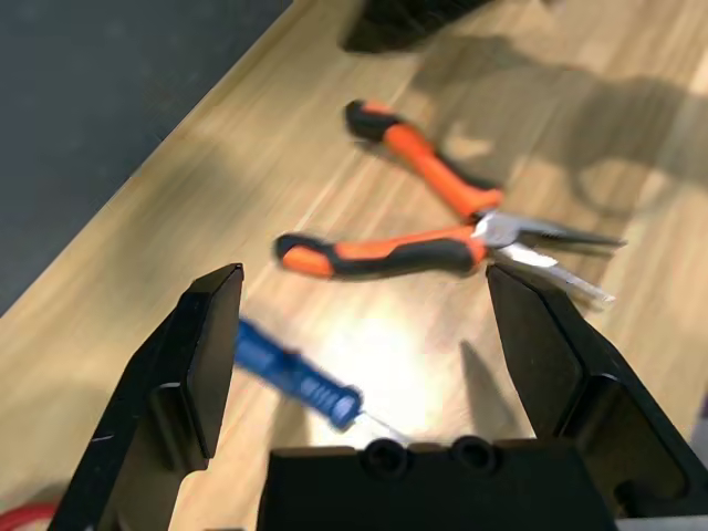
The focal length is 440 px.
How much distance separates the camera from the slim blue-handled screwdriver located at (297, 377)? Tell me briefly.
About 191mm from the camera.
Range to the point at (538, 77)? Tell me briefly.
Approximately 257mm.
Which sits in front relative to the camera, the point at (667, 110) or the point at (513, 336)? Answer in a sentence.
The point at (513, 336) sits closer.
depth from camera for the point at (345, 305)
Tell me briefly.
Estimated at 219mm.
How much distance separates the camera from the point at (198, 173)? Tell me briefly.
Estimated at 246mm.
